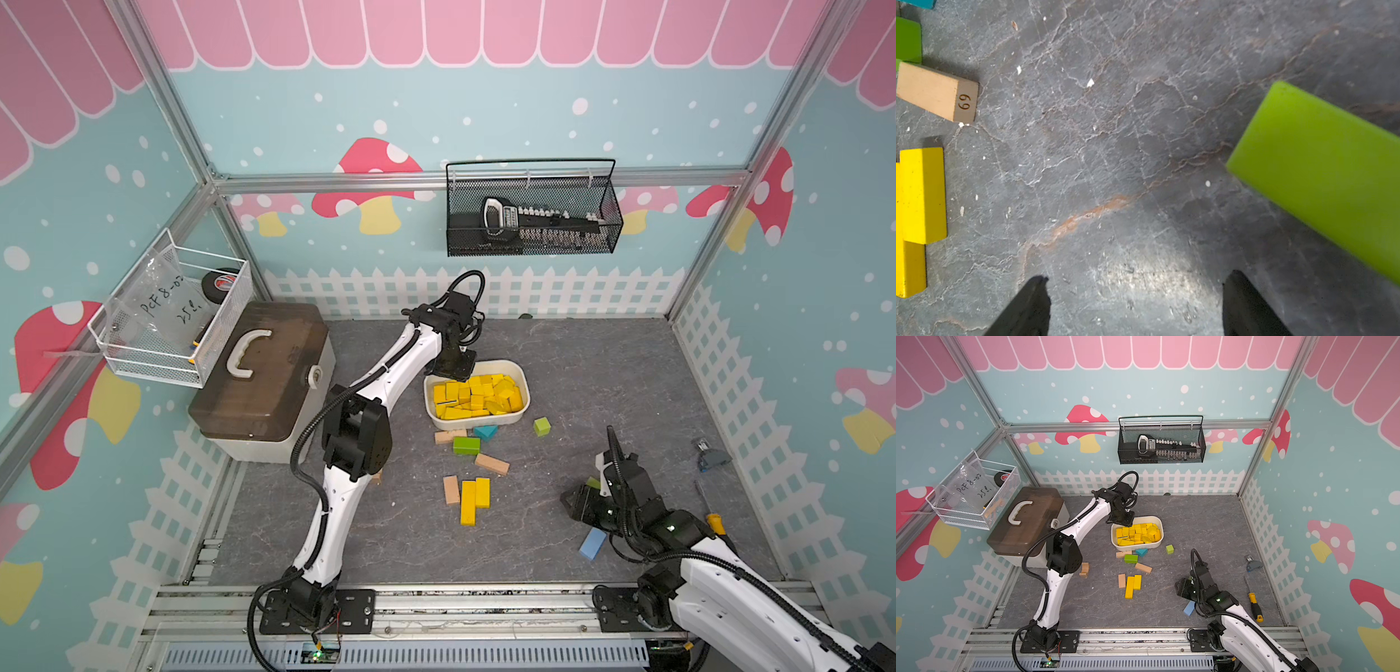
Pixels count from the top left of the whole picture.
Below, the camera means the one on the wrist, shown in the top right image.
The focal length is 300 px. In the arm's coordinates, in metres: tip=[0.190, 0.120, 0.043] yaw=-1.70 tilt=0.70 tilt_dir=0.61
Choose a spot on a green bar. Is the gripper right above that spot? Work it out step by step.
Green bar: pixel (1388, 195)
Spot straight below the gripper: (1176, 259)
Offset right in the picture ≈ 0.065 m
Offset up in the picture ≈ 0.037 m
Picture right, in the arm's axes = (cos(yaw), sin(yaw)) = (cos(-1.70), sin(-1.70)) = (-0.129, -0.992)
Picture up, in the arm's axes = (-sin(yaw), cos(yaw)) = (0.992, -0.129)
Move = offset right * picture right + offset up * picture up = 0.065 * (-0.129, -0.992) + 0.037 * (0.992, -0.129) = (0.028, -0.069) m
New position = tip + move = (0.190, 0.120) + (0.028, -0.069) = (0.218, 0.051) m
Distance to move = sqrt(0.028^2 + (-0.069)^2) = 0.074 m
Lined up (within 0.02 m)? 0.074 >= 0.02, so no
